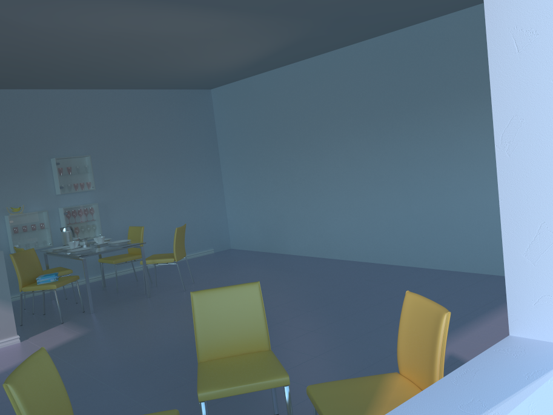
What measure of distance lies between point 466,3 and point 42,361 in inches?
181

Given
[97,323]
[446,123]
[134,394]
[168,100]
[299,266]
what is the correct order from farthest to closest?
[168,100] > [299,266] > [446,123] > [97,323] > [134,394]

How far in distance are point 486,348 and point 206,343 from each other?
69.7 inches

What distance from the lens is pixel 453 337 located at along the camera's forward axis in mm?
3512

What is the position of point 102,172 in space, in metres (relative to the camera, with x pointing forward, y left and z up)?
(7.15, 2.32, 0.46)

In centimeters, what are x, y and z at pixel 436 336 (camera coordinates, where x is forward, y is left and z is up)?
(186, -56, -45)

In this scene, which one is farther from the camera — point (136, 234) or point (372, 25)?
point (136, 234)

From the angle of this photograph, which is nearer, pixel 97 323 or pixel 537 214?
pixel 537 214

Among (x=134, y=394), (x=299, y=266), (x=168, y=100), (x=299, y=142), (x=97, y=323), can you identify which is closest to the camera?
(x=134, y=394)

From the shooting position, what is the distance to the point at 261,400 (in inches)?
115

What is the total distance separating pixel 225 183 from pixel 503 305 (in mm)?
5110

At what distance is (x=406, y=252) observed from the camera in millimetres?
5767

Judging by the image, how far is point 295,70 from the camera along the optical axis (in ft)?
22.6

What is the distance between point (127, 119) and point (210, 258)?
2.27m

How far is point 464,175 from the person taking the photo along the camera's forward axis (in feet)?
16.8

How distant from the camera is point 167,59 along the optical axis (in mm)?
5775

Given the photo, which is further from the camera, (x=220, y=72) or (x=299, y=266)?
(x=220, y=72)

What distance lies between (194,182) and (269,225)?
1.37 m

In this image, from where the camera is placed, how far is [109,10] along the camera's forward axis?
392 centimetres

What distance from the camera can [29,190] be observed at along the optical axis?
21.5ft

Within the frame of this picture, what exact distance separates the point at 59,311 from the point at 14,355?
83 cm

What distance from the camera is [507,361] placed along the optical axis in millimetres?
1342

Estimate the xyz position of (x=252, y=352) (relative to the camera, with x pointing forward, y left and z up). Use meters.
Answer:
(2.62, 0.12, -0.71)
